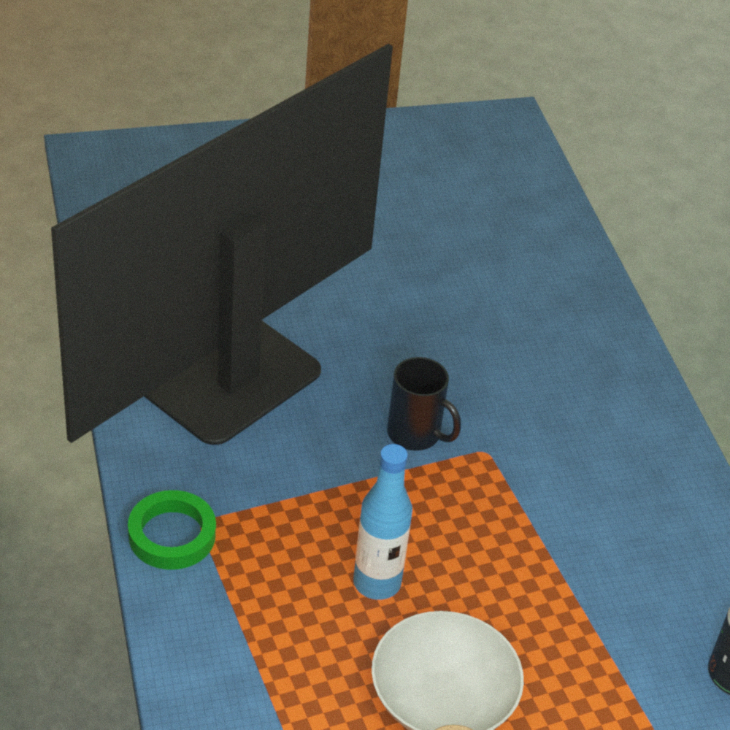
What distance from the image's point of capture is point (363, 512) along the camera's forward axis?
188.3 cm

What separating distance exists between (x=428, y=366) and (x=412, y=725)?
0.512m

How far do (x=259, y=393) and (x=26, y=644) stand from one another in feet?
2.507

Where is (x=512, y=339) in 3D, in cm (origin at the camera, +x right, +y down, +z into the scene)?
(21.3, -3.6, 232.2)

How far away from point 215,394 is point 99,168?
0.539m

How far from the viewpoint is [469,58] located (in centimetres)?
402.0

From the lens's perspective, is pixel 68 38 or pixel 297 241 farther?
pixel 68 38

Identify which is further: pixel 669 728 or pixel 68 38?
pixel 68 38

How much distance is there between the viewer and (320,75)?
3180 mm

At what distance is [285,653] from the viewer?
189.9cm

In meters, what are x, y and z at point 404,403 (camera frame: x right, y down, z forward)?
(0.052, 0.050, 2.097)

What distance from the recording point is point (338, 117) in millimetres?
2074

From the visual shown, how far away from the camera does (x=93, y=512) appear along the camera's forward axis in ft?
9.461

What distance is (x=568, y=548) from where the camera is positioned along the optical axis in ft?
6.726

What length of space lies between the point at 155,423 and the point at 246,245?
293 mm

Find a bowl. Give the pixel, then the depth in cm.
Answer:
[447,672], 189.3 cm

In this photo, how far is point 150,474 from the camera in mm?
2085

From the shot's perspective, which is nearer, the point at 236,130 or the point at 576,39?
the point at 236,130
